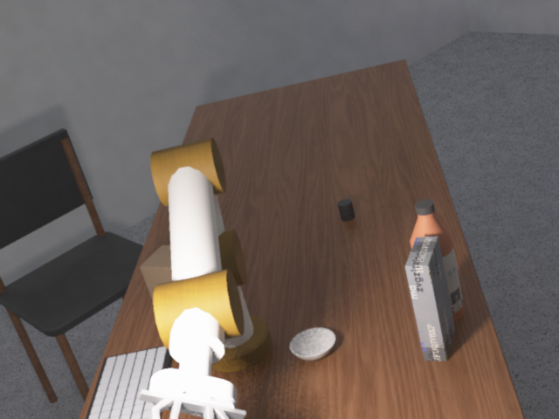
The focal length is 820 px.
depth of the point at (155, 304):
1.09 meters
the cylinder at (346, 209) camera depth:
1.73 meters
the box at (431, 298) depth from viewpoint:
1.22 meters
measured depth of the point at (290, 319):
1.47 meters
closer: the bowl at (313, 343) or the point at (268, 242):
the bowl at (313, 343)
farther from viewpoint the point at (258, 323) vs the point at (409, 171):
the point at (409, 171)
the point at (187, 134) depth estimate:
2.48 meters
